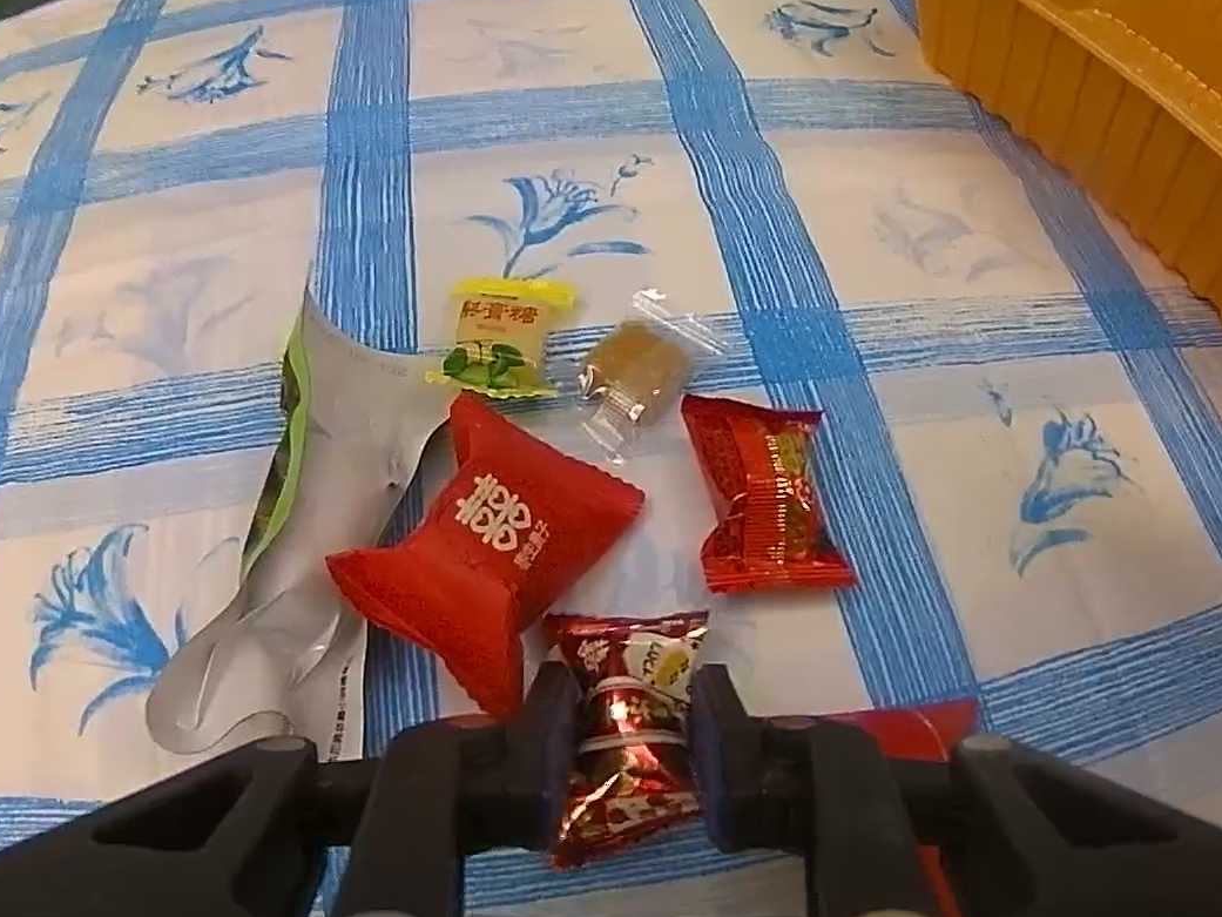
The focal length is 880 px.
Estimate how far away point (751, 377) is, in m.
0.224
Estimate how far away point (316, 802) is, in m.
0.088
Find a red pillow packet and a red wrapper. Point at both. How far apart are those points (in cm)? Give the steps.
Red pillow packet: at (520, 519), depth ≈ 16.9 cm
Red wrapper: at (768, 540), depth ≈ 18.6 cm
Gap across the image ≈ 5.1 cm
Depth gap = 18.6 - 16.9 = 1.7 cm
Total distance = sqrt(gap across the image^2 + depth gap^2) = sqrt(5.1^2 + 1.7^2) = 5.4 cm
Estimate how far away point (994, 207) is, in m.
0.271
